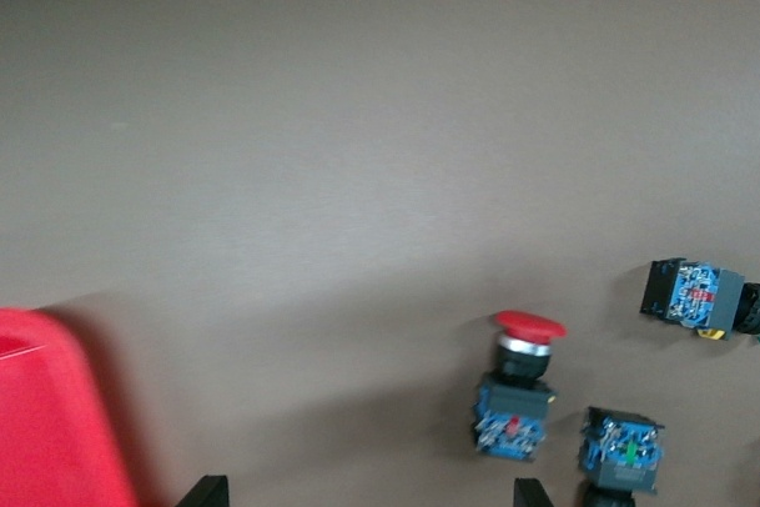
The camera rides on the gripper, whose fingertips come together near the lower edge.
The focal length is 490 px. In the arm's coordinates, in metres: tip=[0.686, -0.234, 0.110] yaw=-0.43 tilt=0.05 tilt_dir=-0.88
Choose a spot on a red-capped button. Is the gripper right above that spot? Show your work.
Red-capped button: at (522, 325)
Going straight down, the gripper lands at: (376, 388)
Offset right in the picture ≈ 0.078 m
Offset up in the picture ≈ 0.040 m
Picture right, in the arm's axes = (cos(yaw), sin(yaw)) = (cos(-0.43), sin(-0.43)) = (0.909, -0.417)
Picture up, in the arm's axes = (-sin(yaw), cos(yaw)) = (0.417, 0.909)
Move = offset right · picture right + offset up · picture up = 0.078 · (0.909, -0.417) + 0.040 · (0.417, 0.909) = (0.088, 0.004) m
Target = tip + move = (0.686, -0.234) + (0.088, 0.004) = (0.774, -0.230) m
Distance to move = √(0.088² + 0.004²) = 0.088 m
Lined up (within 0.02 m)? 0.088 ≥ 0.02, so no
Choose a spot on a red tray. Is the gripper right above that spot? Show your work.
Red tray: at (68, 500)
Going straight down, the gripper lands at: (376, 388)
Offset right in the picture ≈ -0.179 m
Offset up in the picture ≈ -0.060 m
Picture right, in the arm's axes = (cos(yaw), sin(yaw)) = (cos(-0.43), sin(-0.43)) = (0.909, -0.417)
Picture up, in the arm's axes = (-sin(yaw), cos(yaw)) = (0.417, 0.909)
Move = offset right · picture right + offset up · picture up = -0.179 · (0.909, -0.417) + (-0.060) · (0.417, 0.909) = (-0.188, 0.020) m
Target = tip + move = (0.686, -0.234) + (-0.188, 0.020) = (0.498, -0.214) m
Distance to move = √((-0.188)² + 0.020²) = 0.189 m
Lined up (within 0.02 m)? 0.189 ≥ 0.02, so no
